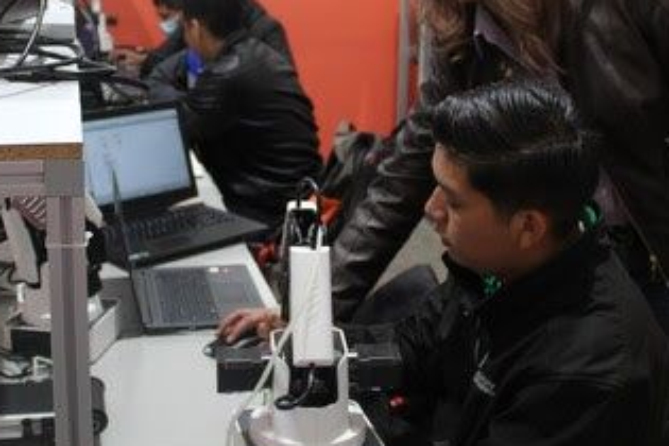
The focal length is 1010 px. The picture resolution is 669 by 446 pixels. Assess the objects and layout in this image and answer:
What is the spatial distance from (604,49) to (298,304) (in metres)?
0.86

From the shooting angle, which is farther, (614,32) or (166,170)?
(166,170)

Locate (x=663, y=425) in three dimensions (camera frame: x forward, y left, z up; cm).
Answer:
(125, -40, -24)

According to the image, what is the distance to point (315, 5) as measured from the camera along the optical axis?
5530mm

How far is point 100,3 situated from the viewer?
5.23 meters

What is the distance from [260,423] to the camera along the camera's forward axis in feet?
3.77

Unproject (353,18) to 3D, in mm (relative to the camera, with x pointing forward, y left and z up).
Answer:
(5605, -108, 1150)

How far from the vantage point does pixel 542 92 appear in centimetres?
131

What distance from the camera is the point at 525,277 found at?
4.29 feet

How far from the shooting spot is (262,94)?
3.12 m

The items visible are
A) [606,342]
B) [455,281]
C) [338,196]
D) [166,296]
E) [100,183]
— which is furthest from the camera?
[338,196]

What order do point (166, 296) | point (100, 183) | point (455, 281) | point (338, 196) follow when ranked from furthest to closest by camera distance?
point (338, 196), point (100, 183), point (166, 296), point (455, 281)

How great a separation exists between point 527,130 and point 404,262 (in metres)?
3.13

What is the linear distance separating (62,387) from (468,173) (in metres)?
0.58

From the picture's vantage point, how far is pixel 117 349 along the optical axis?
1.74 meters

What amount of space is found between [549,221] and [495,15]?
557 mm

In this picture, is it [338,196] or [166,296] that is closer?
[166,296]

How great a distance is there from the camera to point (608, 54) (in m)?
1.69

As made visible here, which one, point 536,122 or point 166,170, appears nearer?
point 536,122

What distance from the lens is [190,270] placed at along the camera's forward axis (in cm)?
212

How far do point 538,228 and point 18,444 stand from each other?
756mm

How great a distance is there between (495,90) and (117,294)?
99cm

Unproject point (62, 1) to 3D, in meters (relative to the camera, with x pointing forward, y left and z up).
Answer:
(2.62, 0.72, 0.59)
